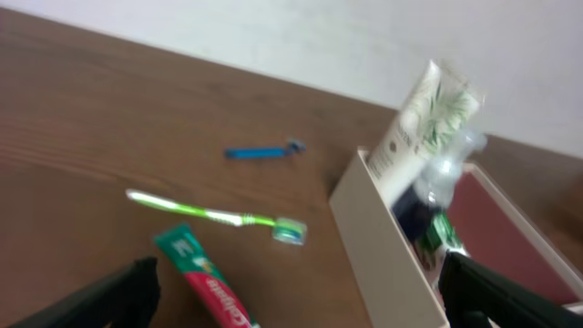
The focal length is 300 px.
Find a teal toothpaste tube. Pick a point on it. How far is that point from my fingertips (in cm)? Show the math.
Where the fingertips would meet: pixel (290, 269), depth: about 9.5 cm
Teal toothpaste tube: pixel (177, 241), depth: about 28.1 cm
Ahead = object depth - fingertip depth = 28.1 - 9.5 = 18.6 cm
Right of the fingertips: about -11.0 cm
Down from the fingertips: about 4.0 cm
Distance = sqrt(ahead^2 + right^2 + down^2) = sqrt(18.6^2 + (-11.0)^2 + 4.0^2) = 22.0 cm
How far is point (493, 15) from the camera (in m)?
0.56
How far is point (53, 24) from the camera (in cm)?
51.6
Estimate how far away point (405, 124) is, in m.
0.28
